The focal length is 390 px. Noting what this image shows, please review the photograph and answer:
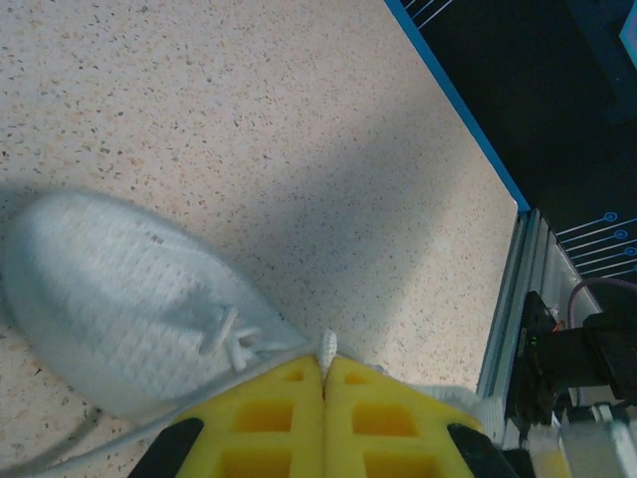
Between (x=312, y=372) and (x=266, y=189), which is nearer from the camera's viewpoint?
(x=312, y=372)

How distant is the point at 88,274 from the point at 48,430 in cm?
6.6

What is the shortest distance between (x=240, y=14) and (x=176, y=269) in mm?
244

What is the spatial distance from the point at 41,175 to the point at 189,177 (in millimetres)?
78

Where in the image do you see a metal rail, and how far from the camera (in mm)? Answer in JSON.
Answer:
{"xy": [508, 328], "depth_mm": 459}

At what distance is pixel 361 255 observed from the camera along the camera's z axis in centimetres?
32.7

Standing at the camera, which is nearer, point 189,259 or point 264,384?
point 264,384

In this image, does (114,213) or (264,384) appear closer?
(264,384)

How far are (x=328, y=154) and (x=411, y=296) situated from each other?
147 mm

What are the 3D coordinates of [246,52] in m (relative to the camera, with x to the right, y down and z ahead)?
(-0.060, -0.154, 0.319)

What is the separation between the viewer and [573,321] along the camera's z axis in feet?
1.964

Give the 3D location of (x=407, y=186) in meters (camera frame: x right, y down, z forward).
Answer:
(0.095, -0.055, 0.414)

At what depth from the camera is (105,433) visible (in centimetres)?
17.1

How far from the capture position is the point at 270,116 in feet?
1.021

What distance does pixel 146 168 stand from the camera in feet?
0.744

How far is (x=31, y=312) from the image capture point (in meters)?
0.169

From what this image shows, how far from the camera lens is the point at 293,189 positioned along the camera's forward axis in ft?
0.987

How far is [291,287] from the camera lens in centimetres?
26.7
